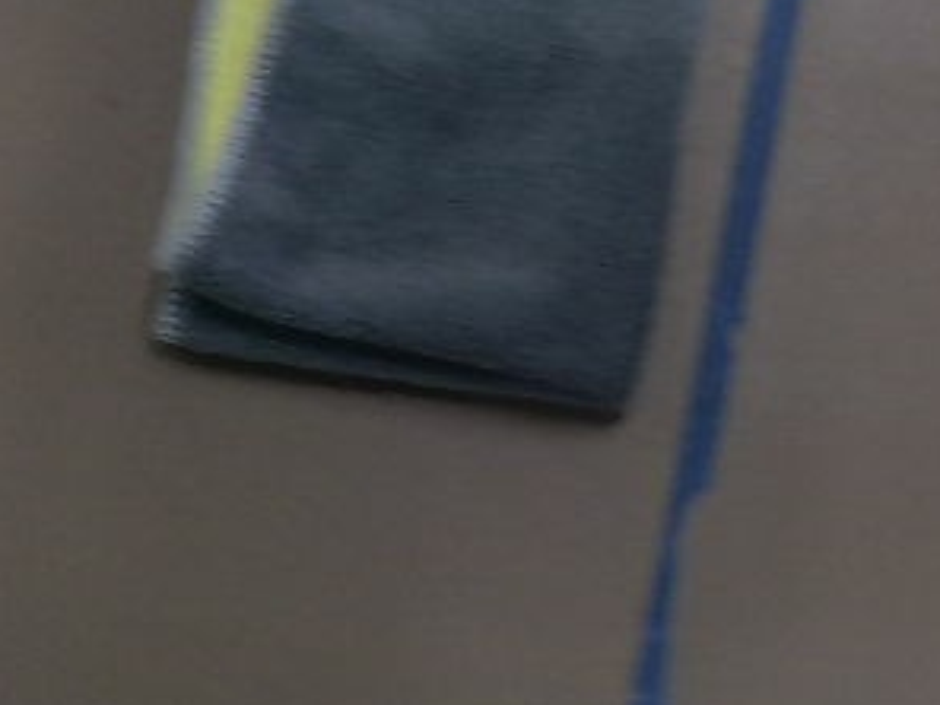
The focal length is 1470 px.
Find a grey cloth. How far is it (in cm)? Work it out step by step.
Location: (427, 144)
Edges: (188, 99), (673, 183)
Apparent size = √((673 - 188)² + (183 - 99)²) = 492 px
True size ≈ 12.6 cm
Distance = focal length · true size / apparent size = 1470 · 12.6 / 492 = 37.6 cm
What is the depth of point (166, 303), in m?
0.37
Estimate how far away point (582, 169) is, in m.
0.37
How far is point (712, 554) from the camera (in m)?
0.37
